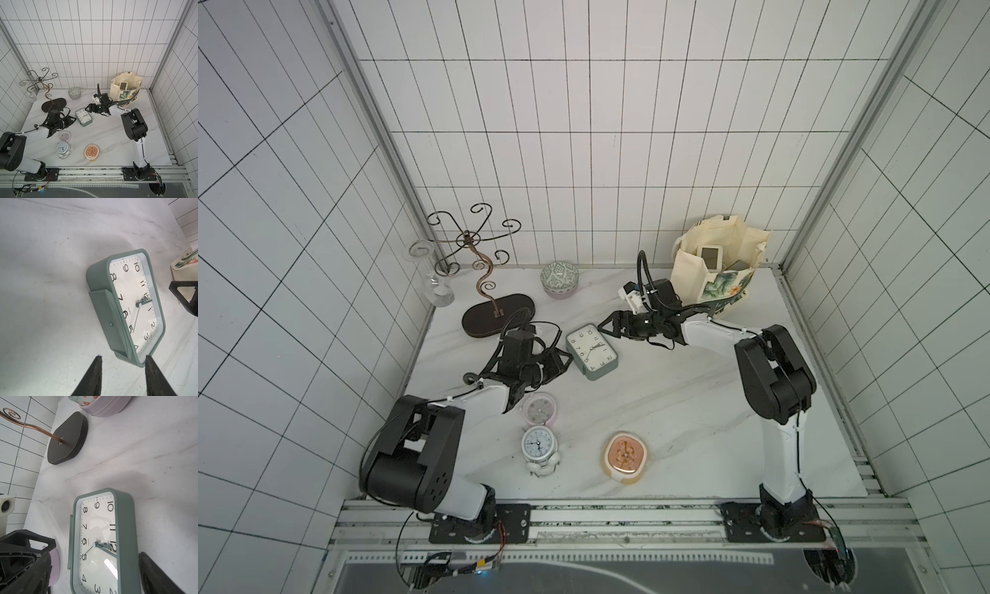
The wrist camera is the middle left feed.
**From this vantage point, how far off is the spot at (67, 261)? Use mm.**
137 mm.

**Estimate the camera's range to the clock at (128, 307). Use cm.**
15.2 cm.

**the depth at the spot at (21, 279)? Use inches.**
4.5 in.

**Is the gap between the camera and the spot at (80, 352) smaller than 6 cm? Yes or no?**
No.

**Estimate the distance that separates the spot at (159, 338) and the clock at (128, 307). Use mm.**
83 mm.

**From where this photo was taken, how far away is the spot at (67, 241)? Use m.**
0.139 m.

